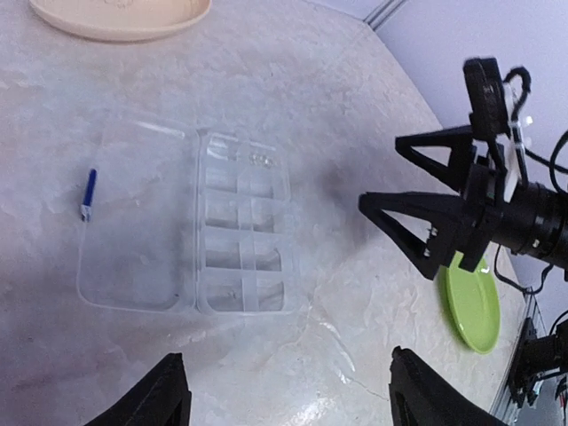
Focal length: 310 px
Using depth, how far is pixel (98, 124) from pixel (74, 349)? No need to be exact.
146 millimetres
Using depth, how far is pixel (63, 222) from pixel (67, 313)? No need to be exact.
53 millimetres
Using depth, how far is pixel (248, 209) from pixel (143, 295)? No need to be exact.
97 millimetres
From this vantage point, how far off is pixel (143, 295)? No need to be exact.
162 millimetres
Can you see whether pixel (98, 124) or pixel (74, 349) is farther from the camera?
Pixel (98, 124)
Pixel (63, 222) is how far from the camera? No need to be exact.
150 millimetres
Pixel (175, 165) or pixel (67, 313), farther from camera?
Pixel (175, 165)
